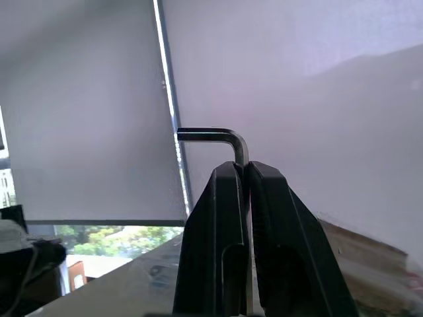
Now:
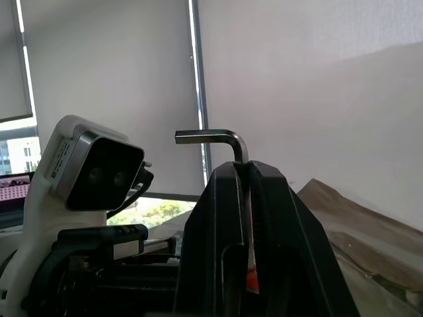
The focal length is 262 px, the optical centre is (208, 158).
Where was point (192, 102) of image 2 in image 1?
[167, 127]
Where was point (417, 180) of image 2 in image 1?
[388, 193]
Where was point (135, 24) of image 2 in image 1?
[106, 52]
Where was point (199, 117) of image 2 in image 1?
[175, 141]
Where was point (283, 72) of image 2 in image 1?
[253, 94]
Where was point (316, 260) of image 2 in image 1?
on the gripper
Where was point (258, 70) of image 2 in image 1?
[229, 93]
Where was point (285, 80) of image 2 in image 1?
[256, 102]
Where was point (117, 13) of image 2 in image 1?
[87, 42]
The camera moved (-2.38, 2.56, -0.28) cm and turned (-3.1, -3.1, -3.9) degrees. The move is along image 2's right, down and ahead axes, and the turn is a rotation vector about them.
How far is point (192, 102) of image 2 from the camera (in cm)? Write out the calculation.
In image 1: (167, 127)
Lens distortion: small
Corrected for the turn = (167, 127) rotated by (3.1, 3.1, 3.9) degrees = (184, 111)
Disparity in y = 111 - 102 = 9 px, too small to triangulate
Estimated depth: about 79.1 cm
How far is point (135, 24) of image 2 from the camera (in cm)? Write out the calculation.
In image 1: (106, 52)
Lens distortion: small
Corrected for the turn = (106, 52) rotated by (3.1, 3.1, 3.9) degrees = (128, 31)
Disparity in x = 128 - 135 = -7 px, too small to triangulate
Estimated depth: about 83.9 cm
